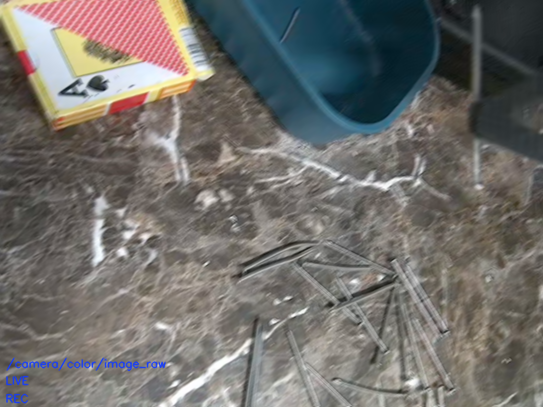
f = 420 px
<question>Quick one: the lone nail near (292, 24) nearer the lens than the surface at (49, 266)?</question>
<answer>no</answer>
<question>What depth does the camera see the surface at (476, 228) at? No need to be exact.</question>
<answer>43 cm</answer>
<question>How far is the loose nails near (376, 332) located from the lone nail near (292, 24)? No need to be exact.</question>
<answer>25 cm</answer>
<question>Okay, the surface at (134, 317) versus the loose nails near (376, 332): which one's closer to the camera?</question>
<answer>the surface at (134, 317)</answer>
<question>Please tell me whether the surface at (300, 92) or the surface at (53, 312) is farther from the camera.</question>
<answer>the surface at (300, 92)</answer>
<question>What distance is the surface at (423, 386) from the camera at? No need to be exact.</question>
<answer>35 cm</answer>
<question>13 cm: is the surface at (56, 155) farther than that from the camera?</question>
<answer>yes</answer>
